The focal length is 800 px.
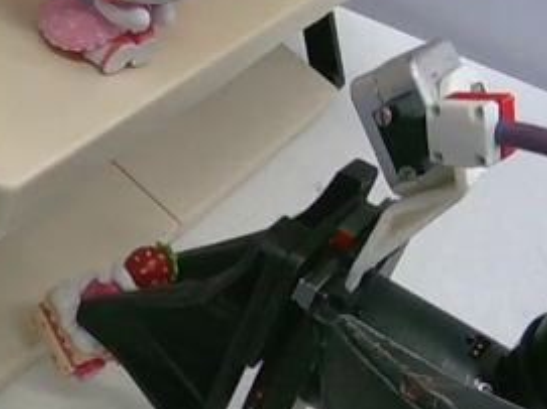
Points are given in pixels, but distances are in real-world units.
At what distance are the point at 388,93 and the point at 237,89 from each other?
0.36 meters

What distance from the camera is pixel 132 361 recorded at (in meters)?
0.32

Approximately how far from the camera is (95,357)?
0.34m

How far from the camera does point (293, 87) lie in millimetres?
644

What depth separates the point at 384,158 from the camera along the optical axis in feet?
0.83

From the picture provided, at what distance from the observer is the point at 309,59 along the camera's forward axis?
0.70 m

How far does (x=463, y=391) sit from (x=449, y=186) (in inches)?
5.71

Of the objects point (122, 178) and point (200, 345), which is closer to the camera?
point (200, 345)

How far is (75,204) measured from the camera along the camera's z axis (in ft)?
1.51

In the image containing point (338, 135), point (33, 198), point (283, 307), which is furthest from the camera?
point (338, 135)

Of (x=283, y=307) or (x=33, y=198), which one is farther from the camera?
(x=283, y=307)

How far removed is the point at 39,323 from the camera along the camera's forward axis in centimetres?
36.0

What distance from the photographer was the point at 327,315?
0.26 meters

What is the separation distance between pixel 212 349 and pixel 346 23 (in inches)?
22.20

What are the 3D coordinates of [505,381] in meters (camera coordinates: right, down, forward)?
(0.074, 0.058, 0.271)

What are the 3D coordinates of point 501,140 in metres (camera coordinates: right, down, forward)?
(0.061, -0.017, 0.232)

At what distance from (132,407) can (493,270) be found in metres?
0.35

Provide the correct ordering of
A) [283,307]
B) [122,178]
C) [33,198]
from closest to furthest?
[33,198] < [283,307] < [122,178]

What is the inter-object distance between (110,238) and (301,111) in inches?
8.96

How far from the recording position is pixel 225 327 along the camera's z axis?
286 millimetres

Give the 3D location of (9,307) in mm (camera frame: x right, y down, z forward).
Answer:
(-137, 53, 395)

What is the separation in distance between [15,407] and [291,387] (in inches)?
7.09
